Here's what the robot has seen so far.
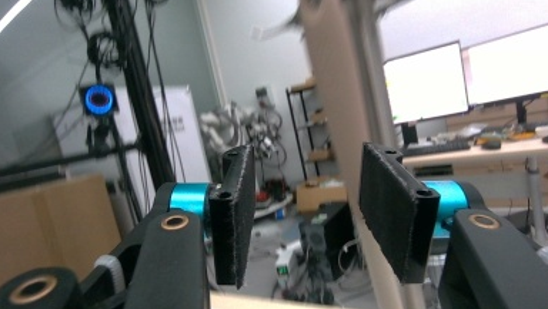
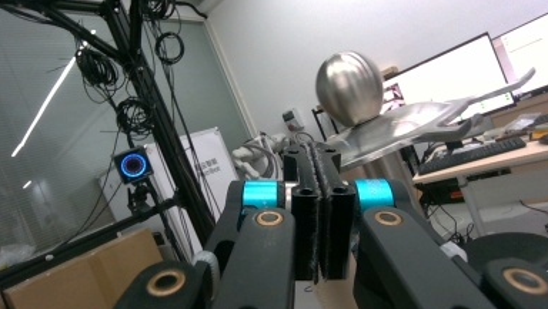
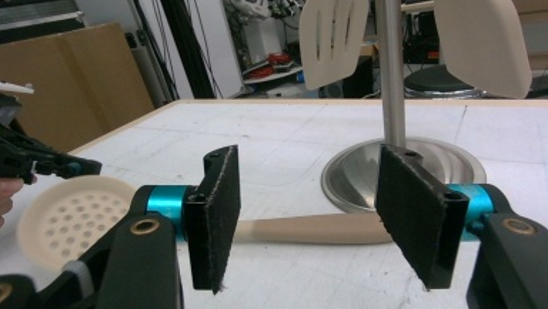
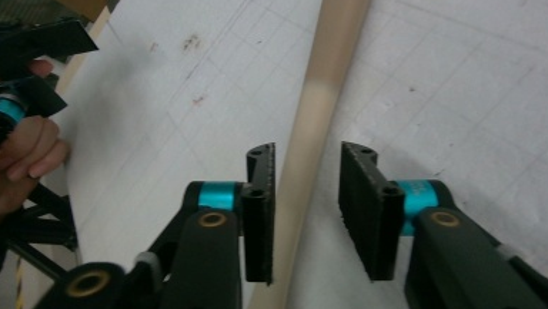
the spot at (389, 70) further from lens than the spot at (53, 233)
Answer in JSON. {"result": false}
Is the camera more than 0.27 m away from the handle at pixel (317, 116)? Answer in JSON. {"result": false}
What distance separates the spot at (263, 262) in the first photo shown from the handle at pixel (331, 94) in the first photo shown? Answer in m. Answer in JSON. {"result_m": 2.07}
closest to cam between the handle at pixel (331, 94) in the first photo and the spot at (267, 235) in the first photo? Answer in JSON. {"result": "handle at pixel (331, 94) in the first photo"}
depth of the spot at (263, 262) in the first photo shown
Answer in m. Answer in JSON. {"result_m": 2.12}
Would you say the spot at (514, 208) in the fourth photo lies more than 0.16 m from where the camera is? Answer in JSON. {"result": false}
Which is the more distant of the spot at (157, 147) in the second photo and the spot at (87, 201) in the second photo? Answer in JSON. {"result": "spot at (87, 201) in the second photo"}
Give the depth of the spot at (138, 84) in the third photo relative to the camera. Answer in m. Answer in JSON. {"result_m": 2.03}
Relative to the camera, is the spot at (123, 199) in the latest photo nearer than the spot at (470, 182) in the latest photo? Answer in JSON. {"result": false}
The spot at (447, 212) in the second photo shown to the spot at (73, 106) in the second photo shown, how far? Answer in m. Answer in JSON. {"result_m": 3.20}
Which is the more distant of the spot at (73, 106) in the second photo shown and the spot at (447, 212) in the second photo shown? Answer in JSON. {"result": "spot at (73, 106) in the second photo shown"}
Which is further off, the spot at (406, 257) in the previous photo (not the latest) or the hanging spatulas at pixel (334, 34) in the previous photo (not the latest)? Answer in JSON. {"result": "hanging spatulas at pixel (334, 34) in the previous photo (not the latest)"}
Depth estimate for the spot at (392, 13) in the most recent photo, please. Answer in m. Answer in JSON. {"result_m": 0.14}
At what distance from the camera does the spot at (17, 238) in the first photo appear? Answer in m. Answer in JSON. {"result_m": 1.56}
